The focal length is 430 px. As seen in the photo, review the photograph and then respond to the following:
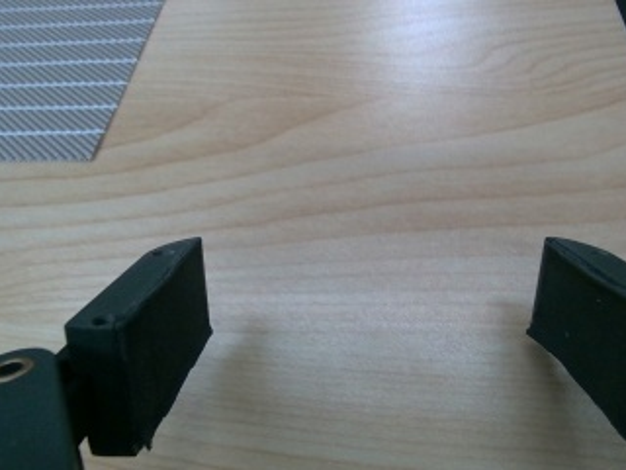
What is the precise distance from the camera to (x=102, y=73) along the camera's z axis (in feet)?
0.566

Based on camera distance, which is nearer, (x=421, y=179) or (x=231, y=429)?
(x=231, y=429)

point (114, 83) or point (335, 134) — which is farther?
point (114, 83)

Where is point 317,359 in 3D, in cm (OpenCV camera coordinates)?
(0.1, 3.1, 10.7)

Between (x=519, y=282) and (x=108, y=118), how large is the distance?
149 millimetres

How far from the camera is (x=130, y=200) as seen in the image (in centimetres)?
13.9

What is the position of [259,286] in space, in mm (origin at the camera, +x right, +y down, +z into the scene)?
(-15, 14, 119)

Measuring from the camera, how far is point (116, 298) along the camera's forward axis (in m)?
0.069

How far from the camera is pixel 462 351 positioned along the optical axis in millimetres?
103

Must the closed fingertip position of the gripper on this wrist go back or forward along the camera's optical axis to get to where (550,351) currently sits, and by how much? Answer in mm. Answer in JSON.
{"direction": "back", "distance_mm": 23}

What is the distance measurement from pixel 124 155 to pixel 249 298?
7.3cm

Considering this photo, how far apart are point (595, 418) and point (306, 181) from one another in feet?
0.319

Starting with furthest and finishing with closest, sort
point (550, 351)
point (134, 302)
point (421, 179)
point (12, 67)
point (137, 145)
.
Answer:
point (12, 67), point (137, 145), point (421, 179), point (550, 351), point (134, 302)

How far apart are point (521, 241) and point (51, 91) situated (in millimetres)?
179

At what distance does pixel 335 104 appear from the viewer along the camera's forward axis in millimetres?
149

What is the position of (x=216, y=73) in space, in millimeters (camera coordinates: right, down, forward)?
(-37, -62, 164)

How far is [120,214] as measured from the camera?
13.7 centimetres

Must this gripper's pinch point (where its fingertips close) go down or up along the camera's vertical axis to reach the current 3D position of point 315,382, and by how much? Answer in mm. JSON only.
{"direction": "down", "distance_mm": 30}

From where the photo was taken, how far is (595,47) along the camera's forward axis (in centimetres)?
14.6

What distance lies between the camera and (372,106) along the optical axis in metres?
0.146

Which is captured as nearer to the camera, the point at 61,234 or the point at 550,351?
the point at 550,351

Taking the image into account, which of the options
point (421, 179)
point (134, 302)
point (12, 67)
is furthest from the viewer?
point (12, 67)

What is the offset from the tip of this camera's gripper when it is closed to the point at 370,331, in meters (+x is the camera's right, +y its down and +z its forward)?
(0.000, 0.018, -0.004)

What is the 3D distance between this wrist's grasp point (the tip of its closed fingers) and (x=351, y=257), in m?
0.008

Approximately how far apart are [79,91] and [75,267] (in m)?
0.079

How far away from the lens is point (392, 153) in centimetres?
13.5
